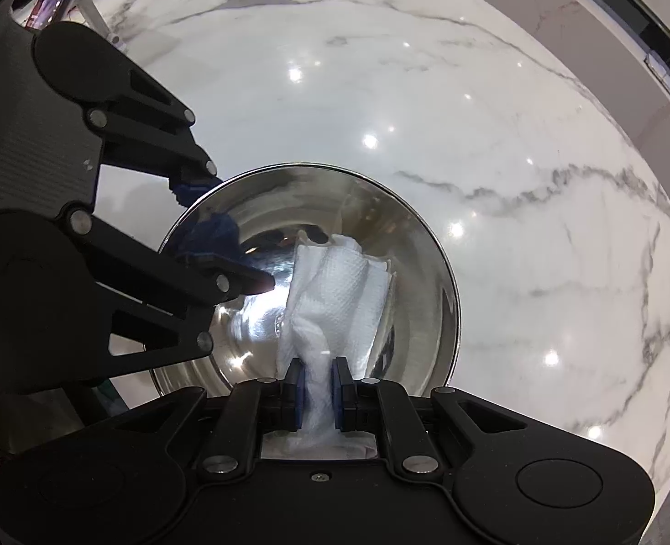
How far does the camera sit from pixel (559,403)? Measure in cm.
32.4cm

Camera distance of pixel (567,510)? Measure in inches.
1.4in

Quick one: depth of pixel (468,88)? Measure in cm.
43.0cm

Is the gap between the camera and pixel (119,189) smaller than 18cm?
nope

